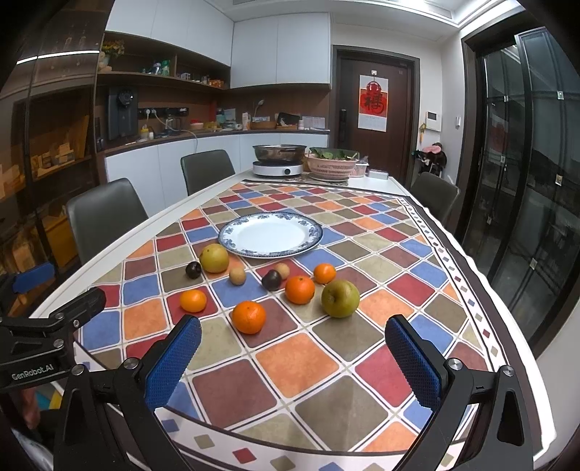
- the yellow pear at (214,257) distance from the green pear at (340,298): 194 millimeters
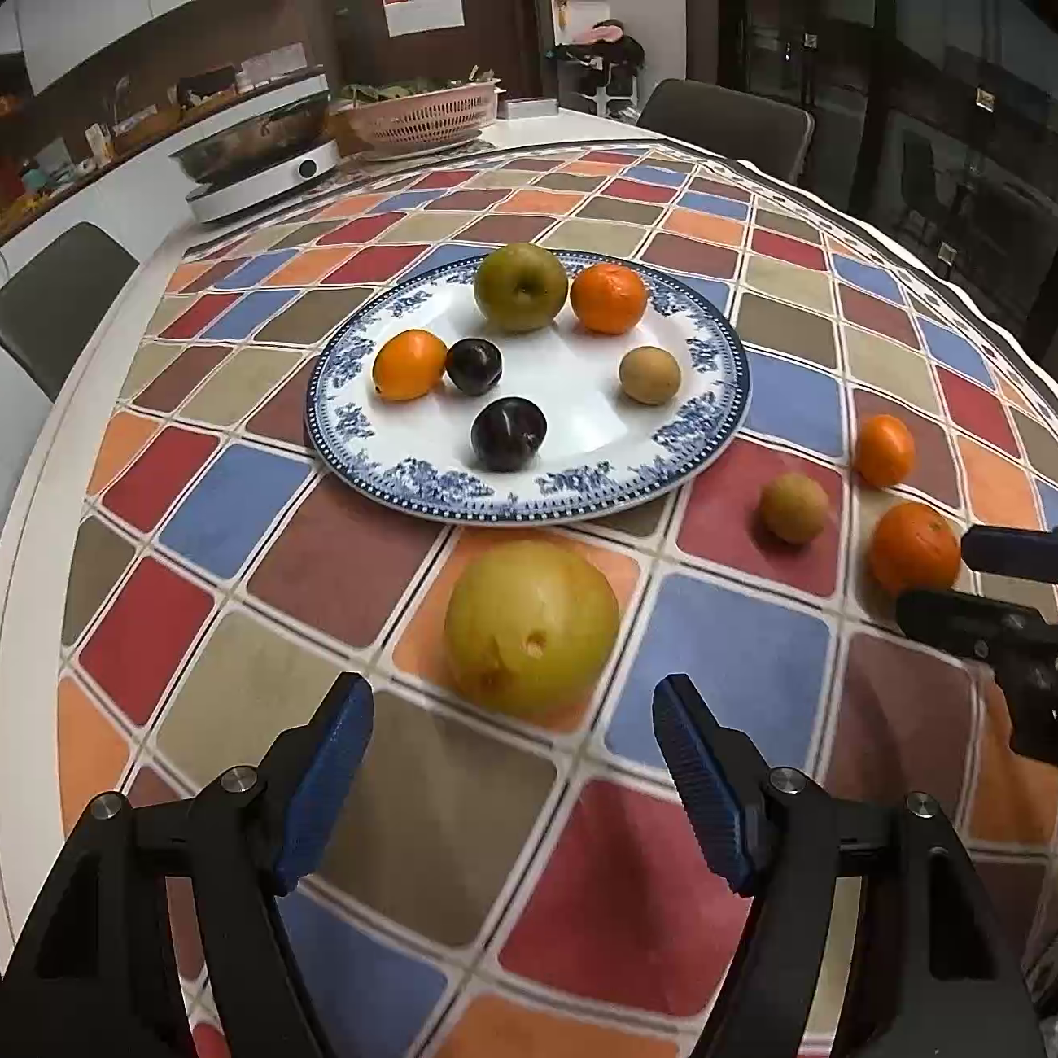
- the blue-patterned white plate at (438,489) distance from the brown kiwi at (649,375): 100 millimeters
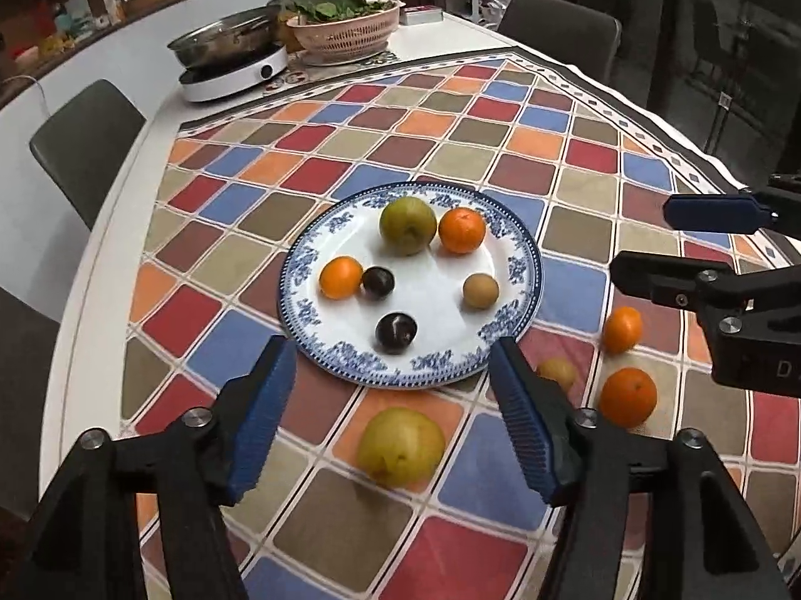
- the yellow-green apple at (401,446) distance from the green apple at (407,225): 177 millimeters
